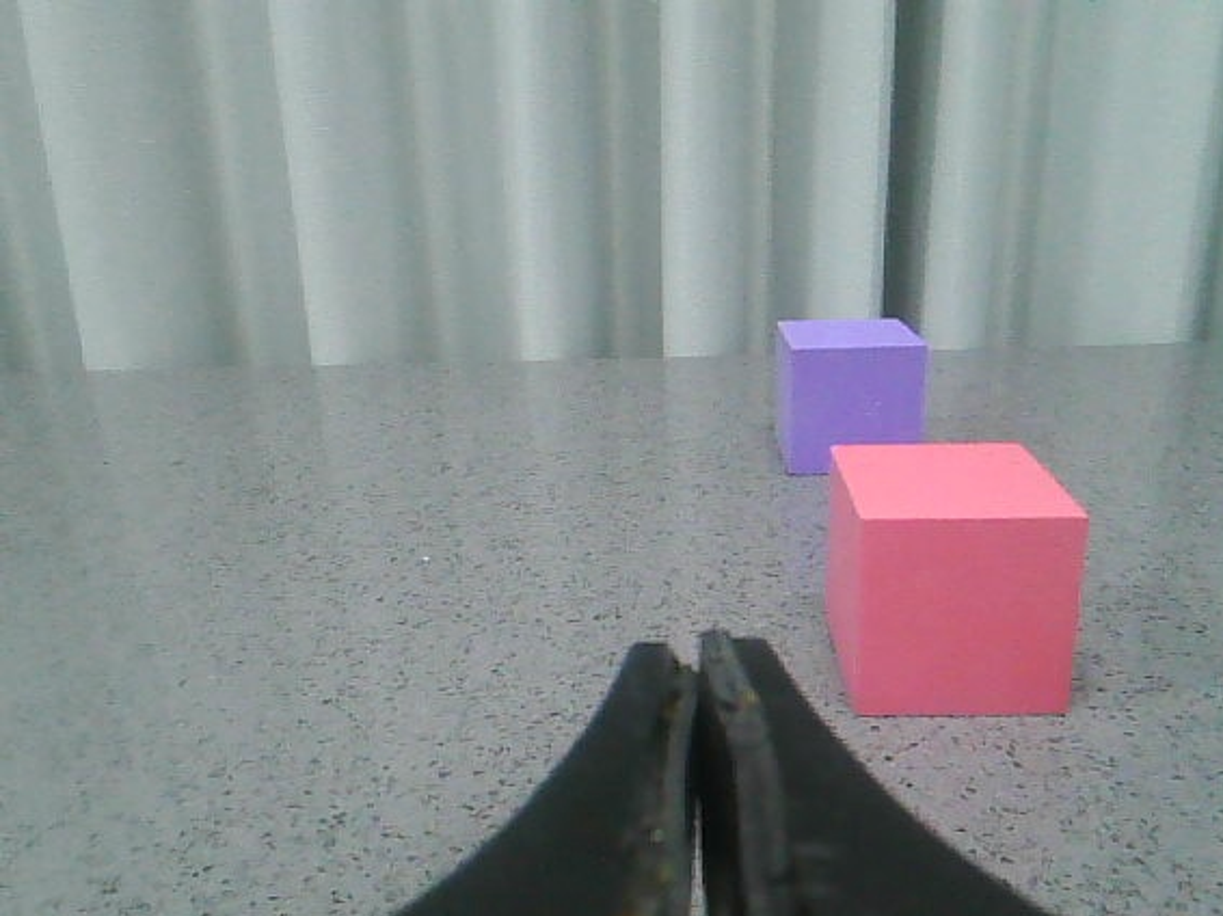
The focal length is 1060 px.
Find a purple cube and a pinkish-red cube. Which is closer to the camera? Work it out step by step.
Purple cube: pixel (852, 376), depth: about 46.7 cm
Pinkish-red cube: pixel (958, 539), depth: about 27.9 cm
Comparison: 27.9 < 46.7
Closer: pinkish-red cube
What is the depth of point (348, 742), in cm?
28.9
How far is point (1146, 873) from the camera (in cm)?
23.8
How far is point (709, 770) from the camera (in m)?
0.107
